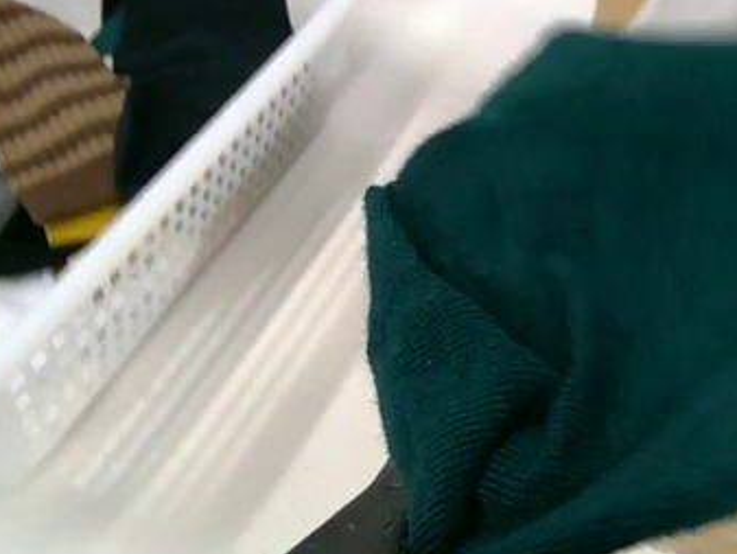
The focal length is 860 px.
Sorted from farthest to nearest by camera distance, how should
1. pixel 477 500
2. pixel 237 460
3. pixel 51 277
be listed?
pixel 51 277, pixel 237 460, pixel 477 500

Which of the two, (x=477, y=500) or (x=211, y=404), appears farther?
(x=211, y=404)

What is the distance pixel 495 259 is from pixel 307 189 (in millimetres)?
376

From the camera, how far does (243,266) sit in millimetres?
434

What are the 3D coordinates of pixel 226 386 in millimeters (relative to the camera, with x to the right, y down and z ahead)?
(-62, 49, 386)

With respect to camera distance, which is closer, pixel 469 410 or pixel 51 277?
pixel 469 410

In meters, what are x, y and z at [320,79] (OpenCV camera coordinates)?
(-0.024, -0.100, 0.448)

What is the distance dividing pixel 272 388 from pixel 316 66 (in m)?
0.158

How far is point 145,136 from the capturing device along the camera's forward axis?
0.404 metres

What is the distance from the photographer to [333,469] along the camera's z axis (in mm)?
355

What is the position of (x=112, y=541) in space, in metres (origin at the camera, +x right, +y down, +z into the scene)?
(-0.098, 0.103, 0.339)

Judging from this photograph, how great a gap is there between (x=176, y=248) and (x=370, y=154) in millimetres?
148

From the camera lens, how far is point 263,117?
0.392m

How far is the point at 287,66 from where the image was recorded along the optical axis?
36.6 centimetres

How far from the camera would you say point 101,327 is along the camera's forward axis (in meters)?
0.342

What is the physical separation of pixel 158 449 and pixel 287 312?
0.088 meters

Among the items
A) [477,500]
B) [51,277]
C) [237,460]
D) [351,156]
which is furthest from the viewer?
[351,156]

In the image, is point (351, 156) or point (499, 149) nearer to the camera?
point (499, 149)

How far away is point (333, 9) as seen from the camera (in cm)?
39.4

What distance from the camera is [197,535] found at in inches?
13.35

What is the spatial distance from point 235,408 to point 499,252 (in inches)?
11.58

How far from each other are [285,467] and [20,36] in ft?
0.896

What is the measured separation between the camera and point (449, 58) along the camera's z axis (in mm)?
548
